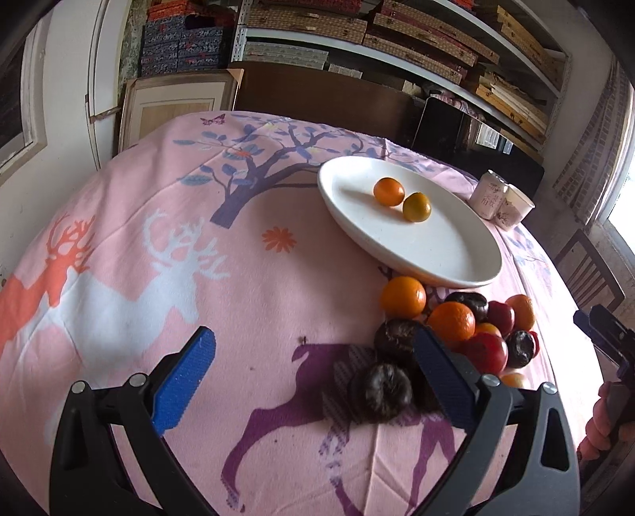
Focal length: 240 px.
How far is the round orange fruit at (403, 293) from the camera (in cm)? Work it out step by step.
Actual size ~ 3.2 cm
Endpoints: (403, 276), (403, 318)
Size in pixels = 318 - 276 = 42 px
Depth = focal length * actual size / size in pixels = 240 * 3.2 / 42 = 18.3 cm
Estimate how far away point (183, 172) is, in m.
0.267
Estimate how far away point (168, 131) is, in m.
0.350
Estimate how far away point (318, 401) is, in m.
0.133
